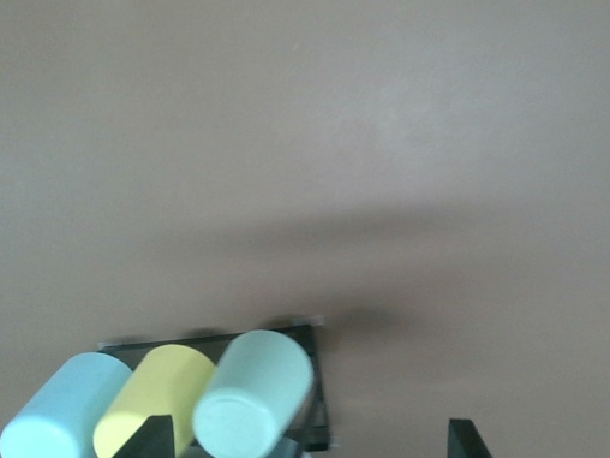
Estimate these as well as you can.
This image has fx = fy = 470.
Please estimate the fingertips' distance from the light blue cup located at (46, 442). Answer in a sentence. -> I estimate 10.5 inches.
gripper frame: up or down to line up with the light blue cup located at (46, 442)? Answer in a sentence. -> It's down.
